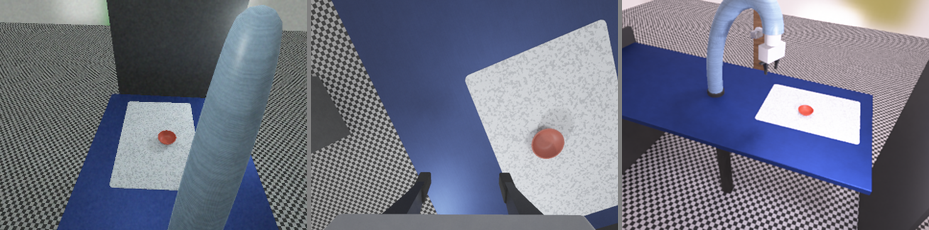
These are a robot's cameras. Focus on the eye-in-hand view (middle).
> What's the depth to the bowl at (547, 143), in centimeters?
The bowl at (547, 143) lies at roughly 40.6 centimeters from the camera.
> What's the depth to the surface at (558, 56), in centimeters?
The surface at (558, 56) lies at roughly 36.0 centimeters from the camera.
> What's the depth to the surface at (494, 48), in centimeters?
The surface at (494, 48) lies at roughly 36.4 centimeters from the camera.
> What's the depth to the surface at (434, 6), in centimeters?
The surface at (434, 6) lies at roughly 34.9 centimeters from the camera.
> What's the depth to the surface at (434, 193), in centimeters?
The surface at (434, 193) lies at roughly 45.8 centimeters from the camera.
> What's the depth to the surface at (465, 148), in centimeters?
The surface at (465, 148) lies at roughly 42.3 centimeters from the camera.
